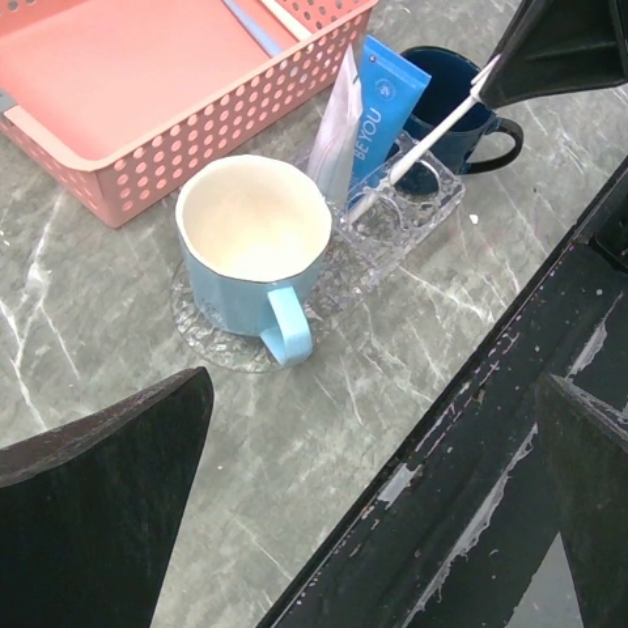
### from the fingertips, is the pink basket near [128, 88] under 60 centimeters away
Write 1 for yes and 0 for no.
1

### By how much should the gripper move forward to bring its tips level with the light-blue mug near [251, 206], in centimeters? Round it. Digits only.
19

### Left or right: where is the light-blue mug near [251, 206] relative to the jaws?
left

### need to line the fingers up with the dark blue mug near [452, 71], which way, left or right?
right

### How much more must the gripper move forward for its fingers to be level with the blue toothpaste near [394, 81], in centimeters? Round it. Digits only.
25

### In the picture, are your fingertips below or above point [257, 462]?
above

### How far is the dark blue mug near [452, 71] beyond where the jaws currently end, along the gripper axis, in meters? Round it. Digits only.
0.37

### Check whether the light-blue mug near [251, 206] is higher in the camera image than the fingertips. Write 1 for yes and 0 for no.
1

